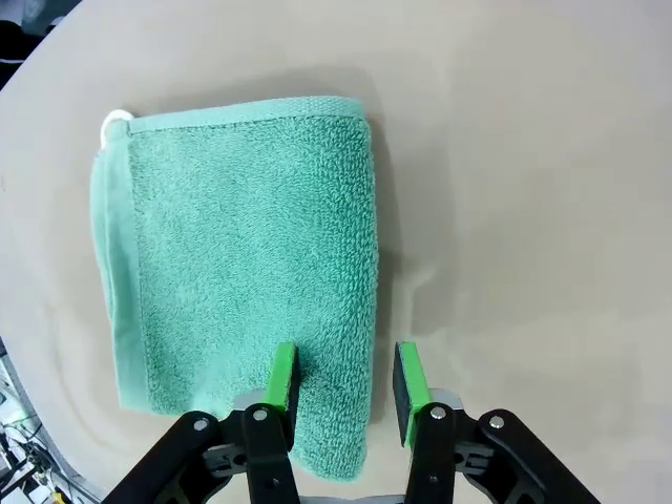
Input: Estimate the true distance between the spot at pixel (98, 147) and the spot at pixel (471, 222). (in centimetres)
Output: From the spot at pixel (98, 147) to the spot at pixel (471, 222) it is 23.5 cm.
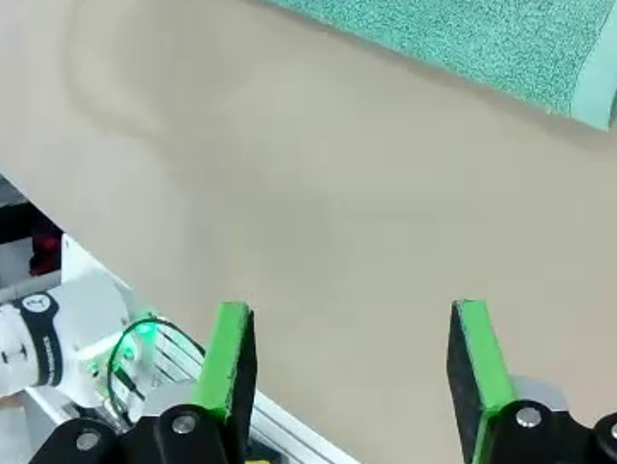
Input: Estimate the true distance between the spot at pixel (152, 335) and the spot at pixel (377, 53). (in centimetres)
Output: From the spot at pixel (152, 335) to the spot at pixel (377, 53) it is 56.7 cm.
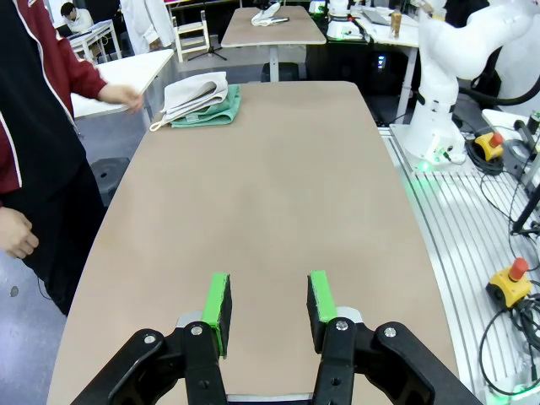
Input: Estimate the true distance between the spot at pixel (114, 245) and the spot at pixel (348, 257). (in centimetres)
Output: From the spot at pixel (114, 245) to the spot at pixel (348, 257) it is 41.2 cm.
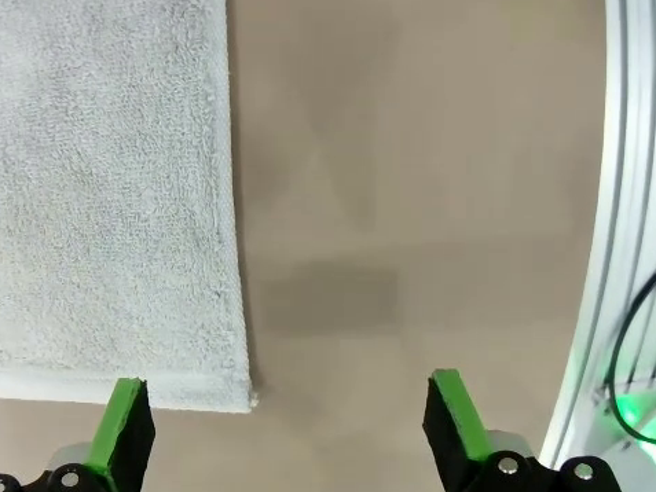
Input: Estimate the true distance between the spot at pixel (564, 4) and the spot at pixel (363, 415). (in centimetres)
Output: From the spot at pixel (564, 4) to the spot at pixel (363, 415) it is 17.9 cm.
